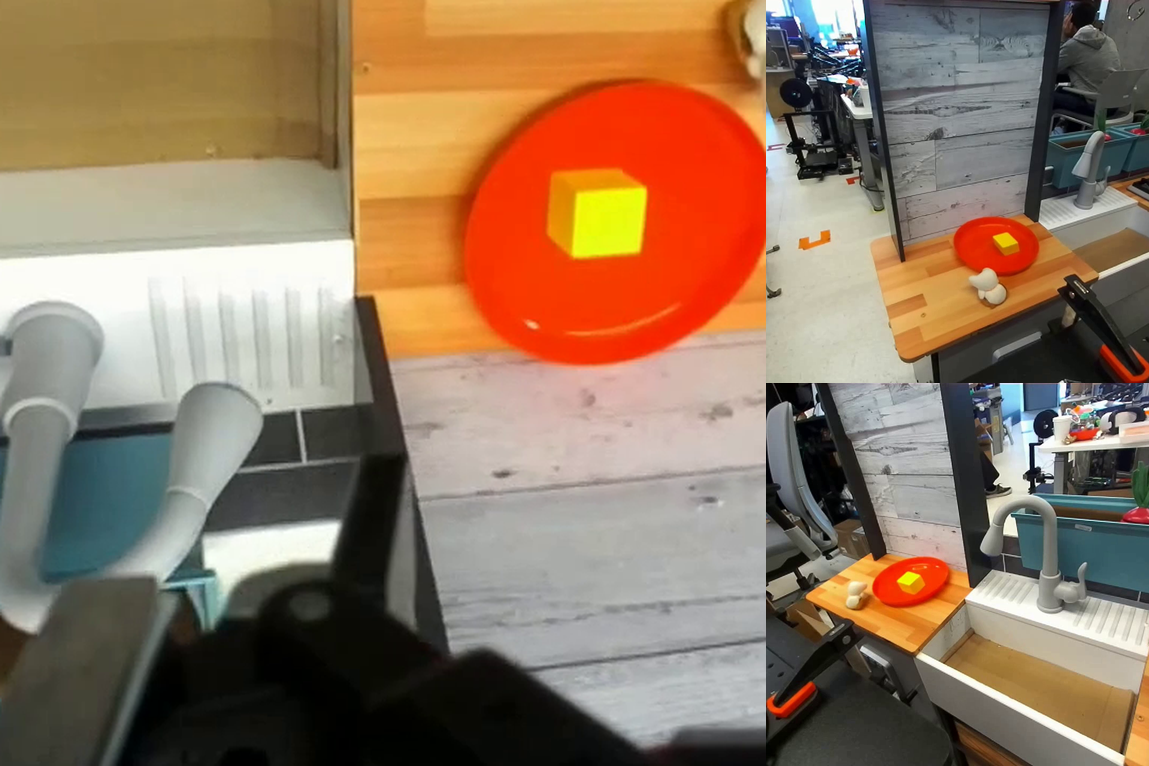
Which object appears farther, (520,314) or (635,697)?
(520,314)

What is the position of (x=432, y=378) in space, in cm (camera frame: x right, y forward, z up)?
(3.1, 68.0, 0.3)

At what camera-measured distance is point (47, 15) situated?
632mm

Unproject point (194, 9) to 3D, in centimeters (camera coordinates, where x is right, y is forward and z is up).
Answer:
(-10.4, 63.7, 21.1)

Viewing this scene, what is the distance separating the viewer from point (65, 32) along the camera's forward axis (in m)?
0.639

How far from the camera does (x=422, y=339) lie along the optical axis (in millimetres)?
688

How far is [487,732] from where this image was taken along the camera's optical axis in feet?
0.277

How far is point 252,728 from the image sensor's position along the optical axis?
0.105 m

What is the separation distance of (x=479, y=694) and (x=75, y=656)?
0.124 feet

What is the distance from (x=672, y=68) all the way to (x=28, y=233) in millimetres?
370

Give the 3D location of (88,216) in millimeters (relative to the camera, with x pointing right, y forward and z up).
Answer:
(-166, 654, 96)

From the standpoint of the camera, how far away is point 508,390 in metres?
0.673

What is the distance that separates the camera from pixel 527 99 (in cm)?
59.4

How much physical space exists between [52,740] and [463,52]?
52.6 centimetres

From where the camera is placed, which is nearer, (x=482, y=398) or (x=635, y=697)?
(x=635, y=697)

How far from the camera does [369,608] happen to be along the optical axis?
0.366 feet

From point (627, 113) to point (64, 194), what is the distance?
12.95 inches

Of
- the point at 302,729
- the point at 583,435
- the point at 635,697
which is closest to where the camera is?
the point at 302,729

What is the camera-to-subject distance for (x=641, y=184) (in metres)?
0.620

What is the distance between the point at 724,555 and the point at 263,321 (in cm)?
29.7

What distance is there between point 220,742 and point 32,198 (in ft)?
1.990

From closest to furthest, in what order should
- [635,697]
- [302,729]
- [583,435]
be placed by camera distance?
[302,729]
[635,697]
[583,435]
